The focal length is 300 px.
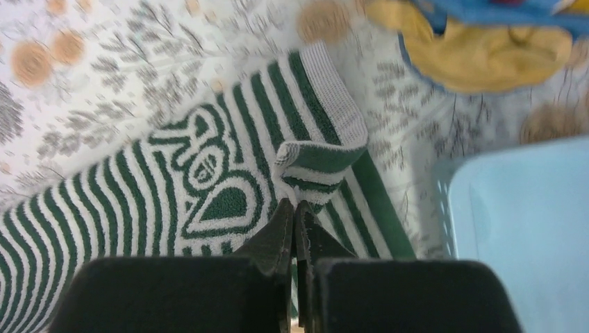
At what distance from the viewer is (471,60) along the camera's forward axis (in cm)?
20.8

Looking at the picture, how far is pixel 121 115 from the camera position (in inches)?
10.24

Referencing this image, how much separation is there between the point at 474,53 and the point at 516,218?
0.123 metres

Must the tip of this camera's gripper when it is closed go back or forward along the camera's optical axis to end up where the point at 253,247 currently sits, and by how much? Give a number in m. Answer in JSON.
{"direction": "back", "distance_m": 0.063}

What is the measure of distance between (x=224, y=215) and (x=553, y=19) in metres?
0.262

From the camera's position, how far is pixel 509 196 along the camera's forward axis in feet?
0.714

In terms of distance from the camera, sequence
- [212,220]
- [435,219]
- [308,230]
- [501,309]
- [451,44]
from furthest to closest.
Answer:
[212,220] > [435,219] > [451,44] > [308,230] > [501,309]

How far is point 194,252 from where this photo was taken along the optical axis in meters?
0.259

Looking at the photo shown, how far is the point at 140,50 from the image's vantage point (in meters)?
0.252

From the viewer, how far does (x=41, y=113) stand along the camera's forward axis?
0.272 m

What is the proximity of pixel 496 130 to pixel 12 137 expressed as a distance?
416 millimetres

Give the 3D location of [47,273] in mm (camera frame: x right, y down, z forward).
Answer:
(-240, 99, 286)

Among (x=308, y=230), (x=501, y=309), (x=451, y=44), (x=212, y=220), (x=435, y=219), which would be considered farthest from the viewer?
(x=212, y=220)

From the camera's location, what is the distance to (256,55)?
238 millimetres

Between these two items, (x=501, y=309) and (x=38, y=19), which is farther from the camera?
(x=38, y=19)

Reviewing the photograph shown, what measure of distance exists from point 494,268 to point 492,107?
120mm

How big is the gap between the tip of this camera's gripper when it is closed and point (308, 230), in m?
0.050

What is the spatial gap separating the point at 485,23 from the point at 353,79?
0.088 m

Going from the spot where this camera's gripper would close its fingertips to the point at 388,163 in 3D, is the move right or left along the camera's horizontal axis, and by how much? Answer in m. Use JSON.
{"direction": "right", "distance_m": 0.071}

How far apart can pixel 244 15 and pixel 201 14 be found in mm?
37

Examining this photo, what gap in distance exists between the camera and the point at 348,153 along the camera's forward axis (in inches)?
7.82

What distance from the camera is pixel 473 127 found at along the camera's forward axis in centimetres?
21.9

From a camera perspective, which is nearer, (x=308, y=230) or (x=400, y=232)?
(x=308, y=230)

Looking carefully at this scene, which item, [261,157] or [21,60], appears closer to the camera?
[261,157]

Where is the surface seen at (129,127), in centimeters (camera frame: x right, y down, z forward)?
(-14.6, -3.8, 26.0)

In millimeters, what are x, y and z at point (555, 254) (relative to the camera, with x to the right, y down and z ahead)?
(188, 61, 217)

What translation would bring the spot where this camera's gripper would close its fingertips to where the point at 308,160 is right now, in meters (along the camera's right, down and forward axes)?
(0.007, -0.023, 0.035)
